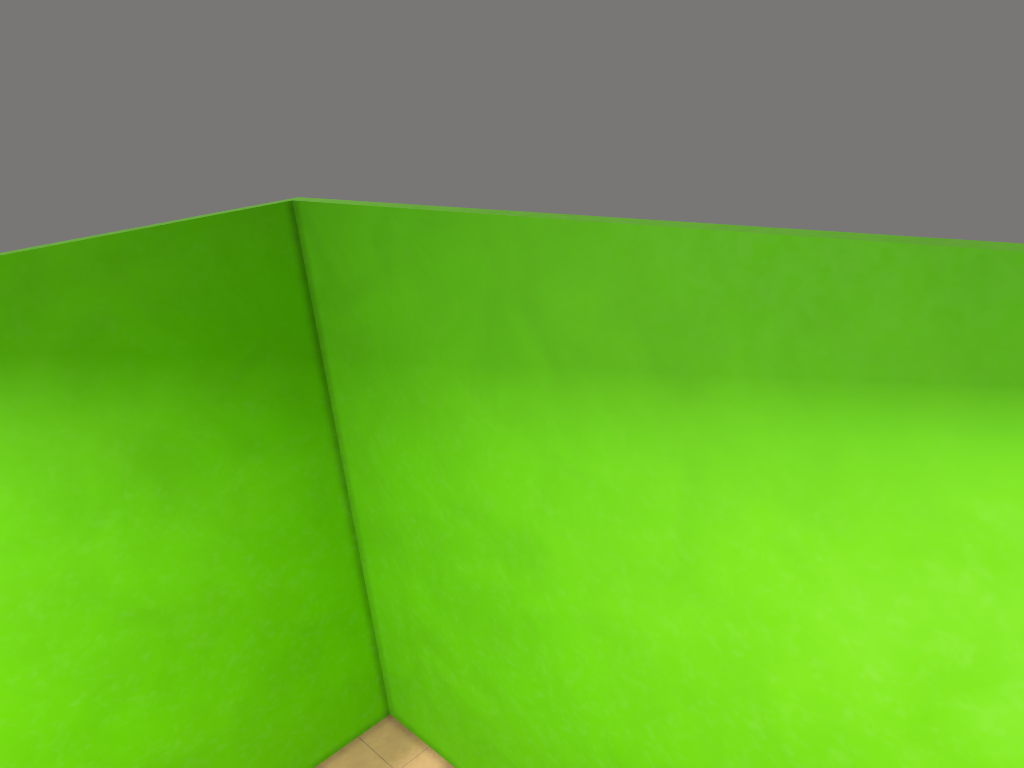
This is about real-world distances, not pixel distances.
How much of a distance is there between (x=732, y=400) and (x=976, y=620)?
0.630 m

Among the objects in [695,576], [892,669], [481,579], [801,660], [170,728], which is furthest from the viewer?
[170,728]

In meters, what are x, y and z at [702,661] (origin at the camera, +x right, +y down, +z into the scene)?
(0.506, 0.737, 2.114)

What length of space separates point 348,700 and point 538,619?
141.3 cm

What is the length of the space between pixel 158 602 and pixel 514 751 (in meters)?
1.420

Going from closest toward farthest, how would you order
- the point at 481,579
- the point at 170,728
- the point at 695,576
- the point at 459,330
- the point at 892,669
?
the point at 892,669
the point at 695,576
the point at 459,330
the point at 481,579
the point at 170,728

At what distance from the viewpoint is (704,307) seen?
1.755 metres

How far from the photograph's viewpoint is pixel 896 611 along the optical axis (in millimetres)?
1649

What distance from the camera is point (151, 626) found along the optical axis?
285.1 cm

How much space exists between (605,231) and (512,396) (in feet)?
2.103

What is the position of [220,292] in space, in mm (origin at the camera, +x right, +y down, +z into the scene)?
(-1021, -320, 2787)

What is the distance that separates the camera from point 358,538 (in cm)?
340.3

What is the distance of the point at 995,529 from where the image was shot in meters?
1.450

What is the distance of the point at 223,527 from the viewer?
2.971 m

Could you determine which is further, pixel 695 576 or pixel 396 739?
pixel 396 739

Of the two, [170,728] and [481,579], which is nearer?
[481,579]

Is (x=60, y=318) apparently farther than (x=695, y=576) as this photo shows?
Yes

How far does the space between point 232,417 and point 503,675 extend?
4.470 ft

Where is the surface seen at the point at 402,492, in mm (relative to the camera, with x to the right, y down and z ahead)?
(-413, 409, 2999)

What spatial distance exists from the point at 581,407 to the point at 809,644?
2.609ft

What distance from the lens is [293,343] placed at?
3.024 meters

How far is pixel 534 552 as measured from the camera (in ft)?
8.228

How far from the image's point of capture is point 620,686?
240.5 cm
